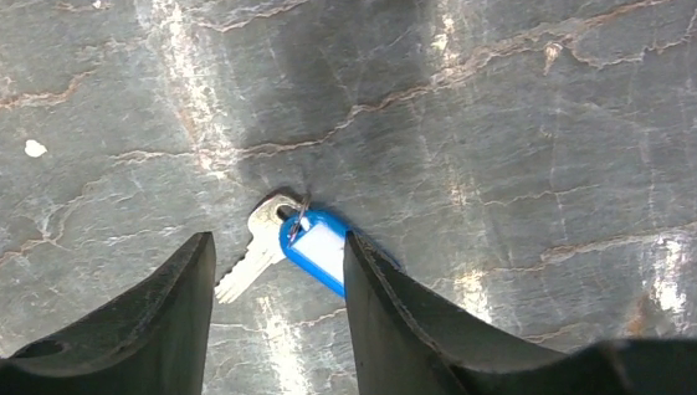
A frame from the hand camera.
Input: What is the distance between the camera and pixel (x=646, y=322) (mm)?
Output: 194 millimetres from the camera.
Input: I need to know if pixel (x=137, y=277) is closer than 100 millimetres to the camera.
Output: nope
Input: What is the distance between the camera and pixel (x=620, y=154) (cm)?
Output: Around 16.3 centimetres.
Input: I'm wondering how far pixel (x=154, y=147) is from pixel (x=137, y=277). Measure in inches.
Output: Straight line: 2.2 inches.
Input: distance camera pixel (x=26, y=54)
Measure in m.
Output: Maybe 0.147 metres.
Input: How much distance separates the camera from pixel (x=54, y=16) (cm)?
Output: Close to 14.2 centimetres.
